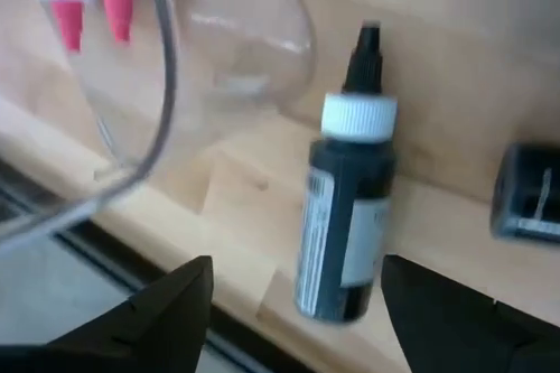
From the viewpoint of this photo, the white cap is 5.2 in away.
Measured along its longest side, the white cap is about 1.1 in.
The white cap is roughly 0.7 in across.
